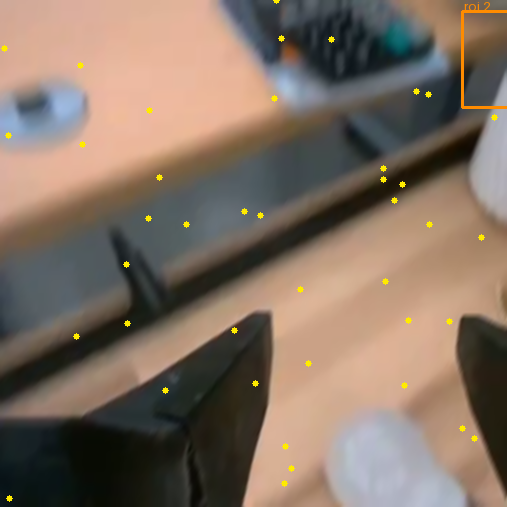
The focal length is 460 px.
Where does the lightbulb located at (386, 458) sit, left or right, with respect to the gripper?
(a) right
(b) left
(a) right
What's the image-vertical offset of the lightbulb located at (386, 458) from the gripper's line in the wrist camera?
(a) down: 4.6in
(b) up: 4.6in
(a) down: 4.6in
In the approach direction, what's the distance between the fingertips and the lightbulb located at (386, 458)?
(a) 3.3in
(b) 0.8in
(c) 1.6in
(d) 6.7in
(a) 3.3in
